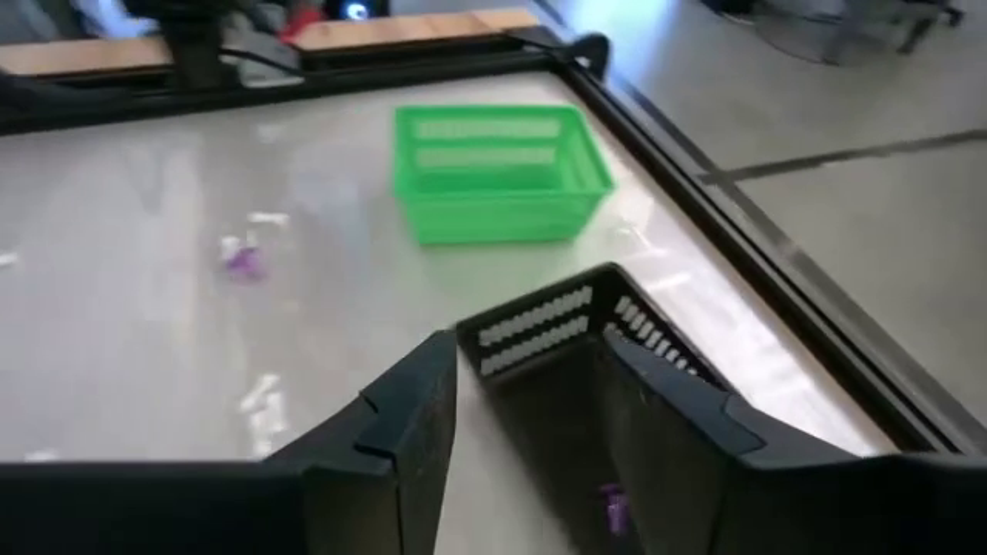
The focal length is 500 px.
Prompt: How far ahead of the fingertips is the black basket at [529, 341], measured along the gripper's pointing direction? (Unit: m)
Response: 0.166 m

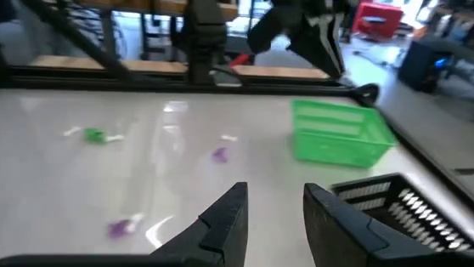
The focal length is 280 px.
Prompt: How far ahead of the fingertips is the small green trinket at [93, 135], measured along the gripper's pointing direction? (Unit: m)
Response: 0.292 m

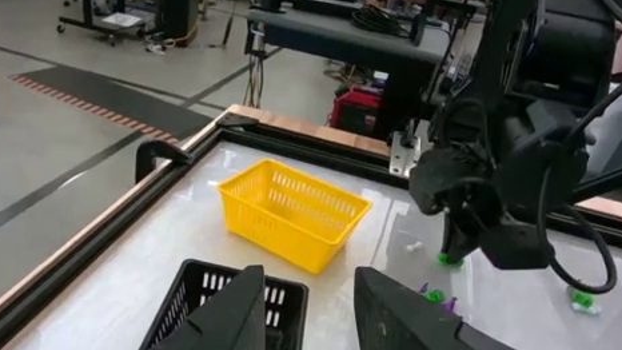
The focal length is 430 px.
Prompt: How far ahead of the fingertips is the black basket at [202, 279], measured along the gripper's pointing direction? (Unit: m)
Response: 0.242 m

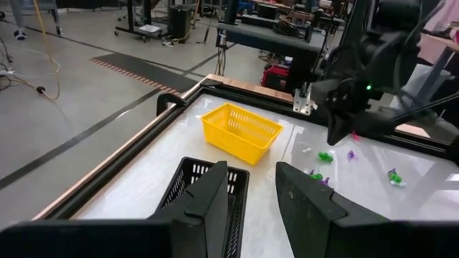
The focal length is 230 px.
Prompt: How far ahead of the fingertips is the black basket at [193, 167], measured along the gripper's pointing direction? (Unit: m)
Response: 0.243 m

